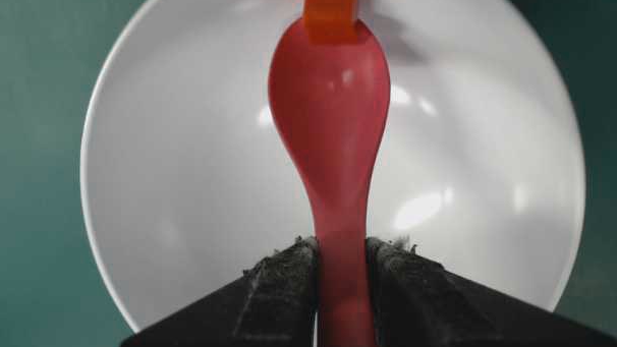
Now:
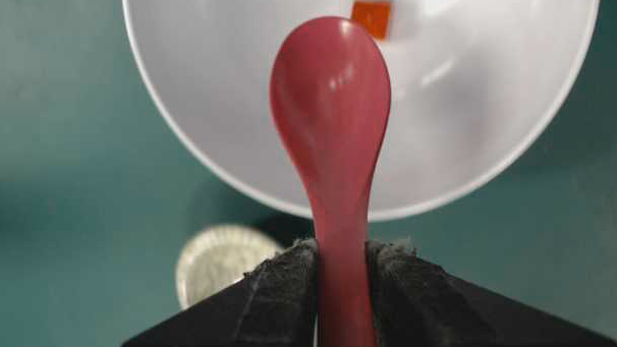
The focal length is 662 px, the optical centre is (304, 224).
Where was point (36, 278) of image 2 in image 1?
out of view
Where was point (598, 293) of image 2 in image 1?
out of view
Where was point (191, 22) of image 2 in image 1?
[155, 203]
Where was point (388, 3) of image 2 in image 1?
hidden
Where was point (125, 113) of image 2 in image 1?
[79, 264]
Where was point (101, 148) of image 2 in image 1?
[49, 295]
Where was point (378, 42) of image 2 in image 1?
hidden
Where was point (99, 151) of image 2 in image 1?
[46, 297]
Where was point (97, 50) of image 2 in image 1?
[57, 199]
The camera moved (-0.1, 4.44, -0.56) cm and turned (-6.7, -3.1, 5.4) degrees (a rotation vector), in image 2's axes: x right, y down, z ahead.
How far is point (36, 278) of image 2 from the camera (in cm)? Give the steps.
In image 1: out of view, so can't triangulate
Depth ≈ 36.9 cm
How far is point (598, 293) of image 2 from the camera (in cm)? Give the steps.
In image 1: out of view, so can't triangulate
Depth ≈ 29.2 cm
